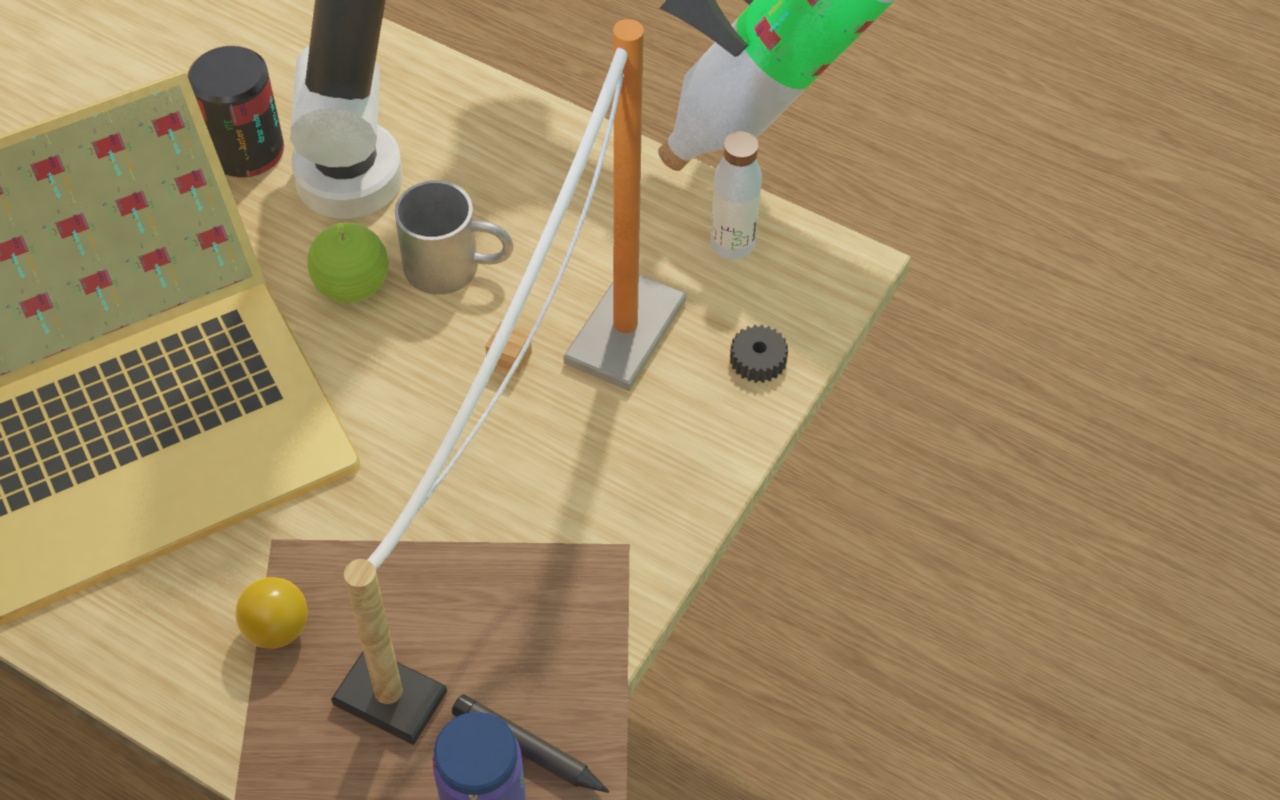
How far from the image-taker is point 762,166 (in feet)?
8.38

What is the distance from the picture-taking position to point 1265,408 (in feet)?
7.64

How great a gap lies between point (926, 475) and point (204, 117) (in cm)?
103.9

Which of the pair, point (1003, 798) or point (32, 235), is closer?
point (32, 235)

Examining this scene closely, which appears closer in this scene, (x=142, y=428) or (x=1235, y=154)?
(x=142, y=428)

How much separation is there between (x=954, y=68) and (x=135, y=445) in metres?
1.54

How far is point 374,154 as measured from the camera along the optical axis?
168.6 cm

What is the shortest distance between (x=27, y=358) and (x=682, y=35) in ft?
4.53

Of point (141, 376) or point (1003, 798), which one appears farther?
point (1003, 798)

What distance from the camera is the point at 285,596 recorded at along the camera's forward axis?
140.9 cm

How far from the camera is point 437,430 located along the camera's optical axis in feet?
5.13

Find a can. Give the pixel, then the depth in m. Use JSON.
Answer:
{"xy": [238, 109], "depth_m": 1.645}

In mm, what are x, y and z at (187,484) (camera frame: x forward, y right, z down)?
(1514, -384, 72)

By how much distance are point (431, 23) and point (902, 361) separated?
2.986 feet

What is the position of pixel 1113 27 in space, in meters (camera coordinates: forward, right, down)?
(2.720, 0.721, -0.567)

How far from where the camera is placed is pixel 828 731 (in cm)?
206.5

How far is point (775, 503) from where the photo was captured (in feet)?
7.34

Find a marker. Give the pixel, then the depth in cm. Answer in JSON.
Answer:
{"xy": [538, 749], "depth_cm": 137.6}

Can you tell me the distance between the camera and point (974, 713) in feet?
6.82
